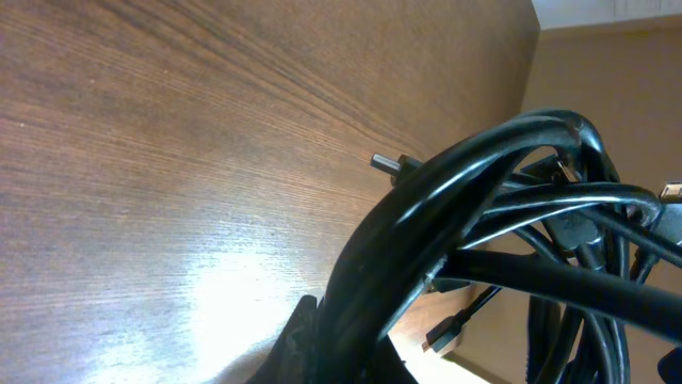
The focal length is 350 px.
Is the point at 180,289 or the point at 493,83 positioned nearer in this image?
the point at 180,289

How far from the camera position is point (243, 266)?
0.305m

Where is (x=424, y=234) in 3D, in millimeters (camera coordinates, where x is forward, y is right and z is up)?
(73, 17, -9)

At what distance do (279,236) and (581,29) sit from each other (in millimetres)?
889

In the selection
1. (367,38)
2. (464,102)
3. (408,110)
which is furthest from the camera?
(464,102)

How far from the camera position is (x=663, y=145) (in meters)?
0.690

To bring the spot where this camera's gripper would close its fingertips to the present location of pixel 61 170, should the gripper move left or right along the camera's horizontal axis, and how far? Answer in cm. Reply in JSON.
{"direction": "left", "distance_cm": 15.9}

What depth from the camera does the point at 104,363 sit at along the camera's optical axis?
0.767 feet

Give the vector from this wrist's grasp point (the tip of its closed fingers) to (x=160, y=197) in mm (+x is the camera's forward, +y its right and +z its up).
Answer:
(145, -125, 30)

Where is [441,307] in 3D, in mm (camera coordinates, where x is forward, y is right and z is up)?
(700, 202, -233)

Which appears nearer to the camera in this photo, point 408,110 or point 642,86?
point 408,110

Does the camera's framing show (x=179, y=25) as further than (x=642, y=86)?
No

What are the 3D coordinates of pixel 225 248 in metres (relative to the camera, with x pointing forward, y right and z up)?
(0.287, -0.097, -0.046)

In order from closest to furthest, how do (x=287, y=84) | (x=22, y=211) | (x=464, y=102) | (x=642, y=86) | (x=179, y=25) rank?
(x=22, y=211) → (x=179, y=25) → (x=287, y=84) → (x=464, y=102) → (x=642, y=86)

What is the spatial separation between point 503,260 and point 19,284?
0.812 ft

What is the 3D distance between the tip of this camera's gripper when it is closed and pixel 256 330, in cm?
26.8

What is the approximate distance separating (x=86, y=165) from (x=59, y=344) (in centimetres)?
11.2

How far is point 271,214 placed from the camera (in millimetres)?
317

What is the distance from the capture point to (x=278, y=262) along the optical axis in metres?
0.336

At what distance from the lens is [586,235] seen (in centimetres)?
10.9

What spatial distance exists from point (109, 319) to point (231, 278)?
9.2 centimetres

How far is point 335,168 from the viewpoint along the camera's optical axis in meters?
0.370

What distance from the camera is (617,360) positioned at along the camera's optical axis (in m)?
0.113

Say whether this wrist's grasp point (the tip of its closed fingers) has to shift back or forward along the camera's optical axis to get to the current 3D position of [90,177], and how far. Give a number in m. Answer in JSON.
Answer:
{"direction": "forward", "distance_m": 0.111}

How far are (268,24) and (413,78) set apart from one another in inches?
9.25

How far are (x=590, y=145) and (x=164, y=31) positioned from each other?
0.789ft

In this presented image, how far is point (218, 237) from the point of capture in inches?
11.07
